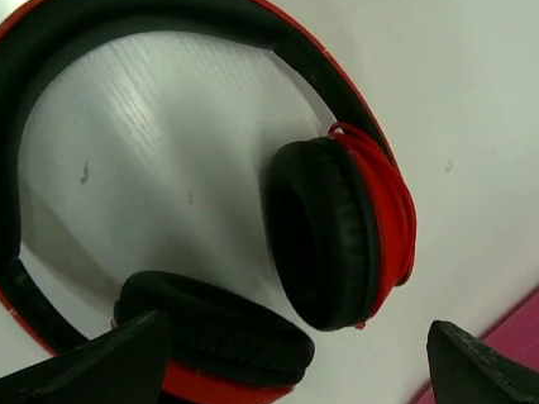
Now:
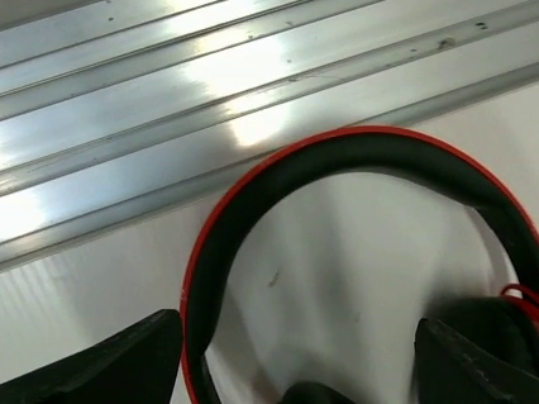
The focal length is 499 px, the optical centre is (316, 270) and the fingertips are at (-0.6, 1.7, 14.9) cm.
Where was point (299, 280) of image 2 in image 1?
[113, 170]
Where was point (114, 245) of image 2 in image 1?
out of view
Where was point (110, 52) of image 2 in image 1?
out of view
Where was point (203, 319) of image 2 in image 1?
out of view
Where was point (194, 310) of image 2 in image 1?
out of view
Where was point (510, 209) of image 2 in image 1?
[298, 37]
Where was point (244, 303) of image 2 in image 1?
[60, 206]
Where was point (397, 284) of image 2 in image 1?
[222, 152]
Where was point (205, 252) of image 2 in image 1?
out of view
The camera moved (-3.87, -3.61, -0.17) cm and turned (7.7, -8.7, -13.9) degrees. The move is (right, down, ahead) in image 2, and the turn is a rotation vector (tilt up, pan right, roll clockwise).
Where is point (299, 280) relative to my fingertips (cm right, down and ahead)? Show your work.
Same point in image 1: (113, 170)
Lens distortion: small
Without the rotation = (113, 170) rotated by (-7.7, 8.7, 13.9) degrees = (219, 207)
Parallax in x = 219 - 299 = -80 px
Pixels from centre = 219 - 316 = -97 px
Depth = (focal length * move right - pixels from centre * move ahead) / parallax = (499 * (-3.87) - (-97) * (-0.17)) / (-80) = (-1931.13 - 16.49) / (-80) = -1947.62 / (-80) = 24.3 cm
Right of the camera = (x - centre x) * depth / focal length = (299 - 316) * 24.3 / 499 = -0.8 cm
Down from the camera = (y - centre y) * depth / focal length = (280 - 270) * 24.3 / 499 = 0.5 cm
Offset = (right, down, depth) - fingertips = (-0.8, 0.5, 24.3) - (-0.6, 1.7, 14.9) = (-0.2, -1.2, 9.4) cm
Would the fingertips close on that exact spot? no
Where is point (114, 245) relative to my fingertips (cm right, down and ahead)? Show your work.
Same point in image 1: out of view, so can't triangulate
Depth ~ 22.2 cm
Right of the camera = (x - centre x) * depth / focal length = (114 - 316) * 22.2 / 499 = -9.0 cm
Down from the camera = (y - centre y) * depth / focal length = (245 - 270) * 22.2 / 499 = -1.1 cm
Offset = (right, down, depth) - fingertips = (-9.0, -1.1, 22.2) - (-0.6, 1.7, 14.9) = (-8.4, -2.8, 7.3) cm
Would the fingertips close on that exact spot? no
